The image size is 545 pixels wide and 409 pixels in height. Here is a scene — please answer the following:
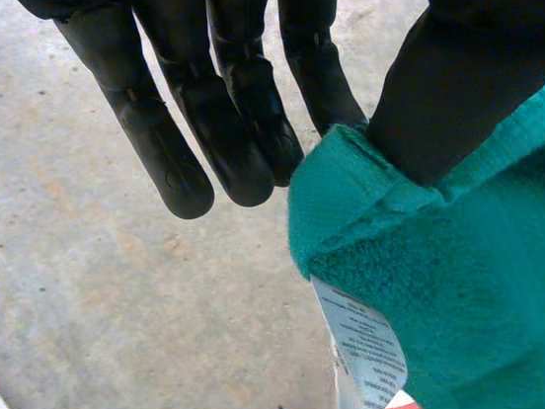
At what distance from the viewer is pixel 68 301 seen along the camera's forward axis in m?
0.62

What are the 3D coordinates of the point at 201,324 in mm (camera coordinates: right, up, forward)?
(-115, -196, 638)

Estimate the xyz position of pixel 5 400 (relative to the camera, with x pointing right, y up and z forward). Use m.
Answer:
(-0.389, -0.287, 0.581)

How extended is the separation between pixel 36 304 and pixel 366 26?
2.561 feet

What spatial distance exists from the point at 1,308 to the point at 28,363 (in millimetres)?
91

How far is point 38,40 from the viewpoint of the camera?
67.6 centimetres

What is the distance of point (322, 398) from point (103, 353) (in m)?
0.36

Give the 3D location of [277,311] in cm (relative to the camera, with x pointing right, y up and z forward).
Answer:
(1.0, -18.3, 66.0)

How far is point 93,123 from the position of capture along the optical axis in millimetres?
667

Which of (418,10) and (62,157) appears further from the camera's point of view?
(418,10)

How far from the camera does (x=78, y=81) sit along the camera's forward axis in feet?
2.21

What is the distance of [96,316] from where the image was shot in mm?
618

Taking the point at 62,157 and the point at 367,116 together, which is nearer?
the point at 62,157

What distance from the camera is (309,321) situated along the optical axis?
66.5cm

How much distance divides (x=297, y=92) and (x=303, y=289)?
36.7 cm

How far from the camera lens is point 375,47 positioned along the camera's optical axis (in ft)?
2.55

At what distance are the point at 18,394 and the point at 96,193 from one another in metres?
0.32

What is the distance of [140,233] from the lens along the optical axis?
0.65 meters

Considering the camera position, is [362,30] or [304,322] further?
[362,30]

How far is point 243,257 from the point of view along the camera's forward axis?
0.67 metres

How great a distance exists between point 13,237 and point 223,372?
15.49 inches
